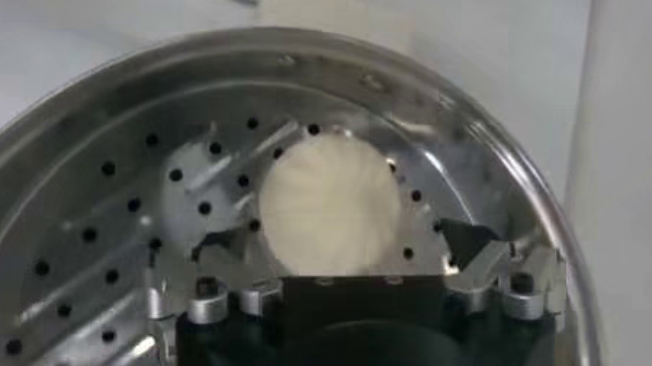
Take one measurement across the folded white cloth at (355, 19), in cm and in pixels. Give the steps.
Actual span ≈ 7.8 cm
Edge pixels: (260, 0), (412, 31)
Apparent span = √((412 - 260)² + (31 - 0)²) = 155 px
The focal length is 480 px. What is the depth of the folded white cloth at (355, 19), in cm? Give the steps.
Depth = focal length × actual span / apparent span = 480 × 7.8 / 155 = 24.2 cm
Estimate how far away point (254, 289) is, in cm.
15.3
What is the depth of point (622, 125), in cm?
47.0
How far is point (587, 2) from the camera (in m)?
0.550
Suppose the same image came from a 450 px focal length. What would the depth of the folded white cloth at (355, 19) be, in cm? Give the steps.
Depth = focal length × actual span / apparent span = 450 × 7.8 / 155 = 22.6 cm
